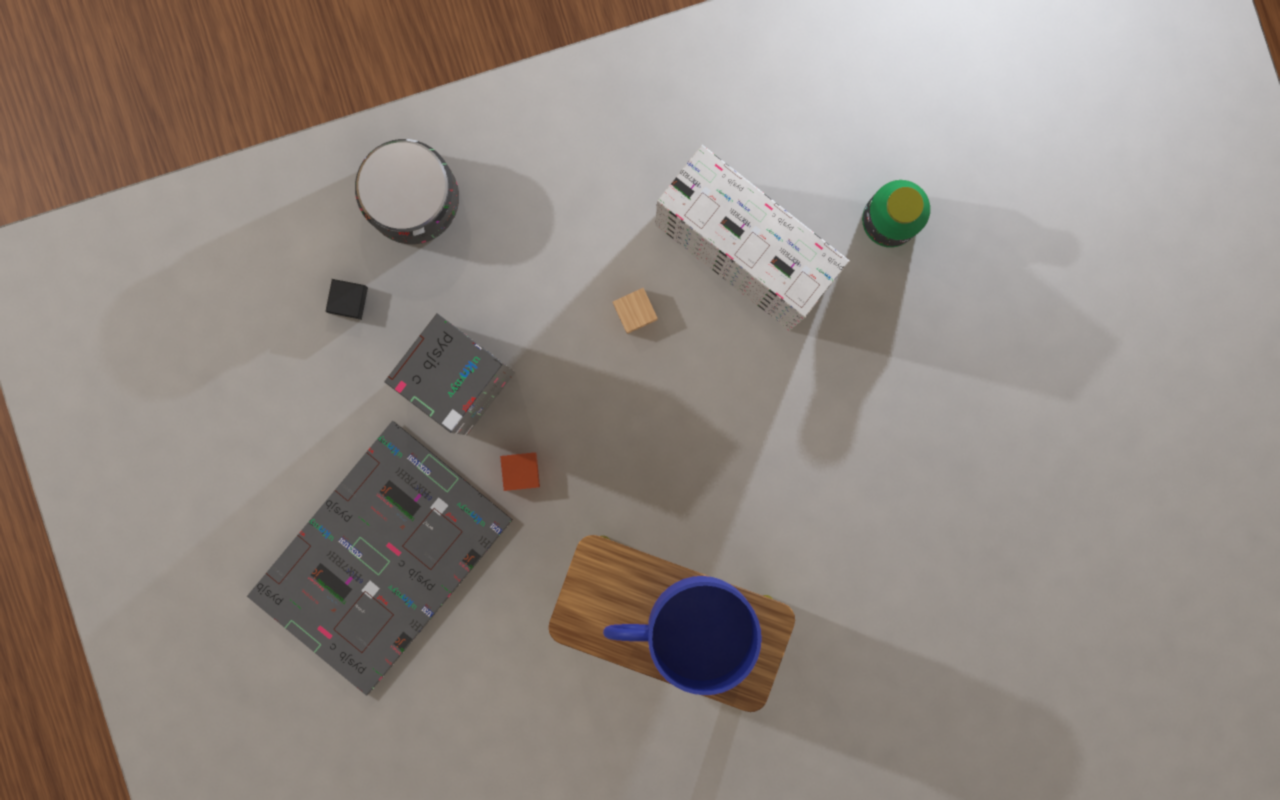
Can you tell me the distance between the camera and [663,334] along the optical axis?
2.433 metres

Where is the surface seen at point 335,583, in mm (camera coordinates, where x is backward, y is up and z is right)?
(-2414, -163, -271)

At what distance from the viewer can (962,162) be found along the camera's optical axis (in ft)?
7.994

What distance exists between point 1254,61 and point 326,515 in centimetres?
92.7

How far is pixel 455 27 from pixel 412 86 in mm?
85

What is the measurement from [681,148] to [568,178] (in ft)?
0.345

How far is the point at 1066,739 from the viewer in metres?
2.425

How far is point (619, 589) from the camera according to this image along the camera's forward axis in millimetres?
2274

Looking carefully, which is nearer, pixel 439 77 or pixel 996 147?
pixel 996 147

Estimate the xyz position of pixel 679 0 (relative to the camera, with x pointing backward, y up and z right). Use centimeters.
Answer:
(-317.0, 46.7, 4.6)

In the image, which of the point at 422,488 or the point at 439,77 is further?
the point at 439,77

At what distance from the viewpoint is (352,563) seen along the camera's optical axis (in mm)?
2414

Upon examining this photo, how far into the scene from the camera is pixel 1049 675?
7.960 ft

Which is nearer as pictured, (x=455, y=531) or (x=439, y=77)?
(x=455, y=531)

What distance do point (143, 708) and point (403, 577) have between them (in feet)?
0.859

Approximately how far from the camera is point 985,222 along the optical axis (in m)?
2.435

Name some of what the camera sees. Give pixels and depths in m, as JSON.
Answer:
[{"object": "jar", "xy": [407, 191], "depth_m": 2.326}, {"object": "box", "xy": [449, 376], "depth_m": 2.214}]

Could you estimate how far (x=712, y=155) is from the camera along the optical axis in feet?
7.241
